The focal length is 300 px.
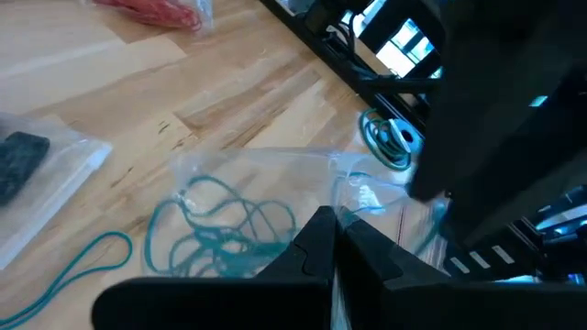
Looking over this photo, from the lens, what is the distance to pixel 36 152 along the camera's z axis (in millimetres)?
213

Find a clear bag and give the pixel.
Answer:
(265, 174)

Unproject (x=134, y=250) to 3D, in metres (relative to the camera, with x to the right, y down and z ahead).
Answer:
(-0.124, 0.064, 0.225)

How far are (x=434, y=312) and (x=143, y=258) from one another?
23.7 cm

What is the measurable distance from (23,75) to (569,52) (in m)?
0.353

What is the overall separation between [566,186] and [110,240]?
26.4 centimetres

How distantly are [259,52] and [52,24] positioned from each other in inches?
9.38

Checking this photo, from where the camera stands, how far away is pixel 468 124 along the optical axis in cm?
9.1

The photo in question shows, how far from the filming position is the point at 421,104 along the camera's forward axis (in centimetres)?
56.5

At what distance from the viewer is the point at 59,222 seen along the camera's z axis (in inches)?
8.24

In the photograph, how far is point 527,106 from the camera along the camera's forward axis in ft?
0.293

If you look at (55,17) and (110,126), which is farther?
(55,17)

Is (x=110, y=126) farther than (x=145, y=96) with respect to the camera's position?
No

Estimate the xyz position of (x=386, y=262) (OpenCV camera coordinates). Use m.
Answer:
(0.019, 0.020, 0.063)

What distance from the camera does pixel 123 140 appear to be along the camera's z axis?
0.867 ft

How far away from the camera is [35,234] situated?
19.3cm

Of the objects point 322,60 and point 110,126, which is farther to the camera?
point 322,60

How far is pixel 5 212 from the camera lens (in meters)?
0.193
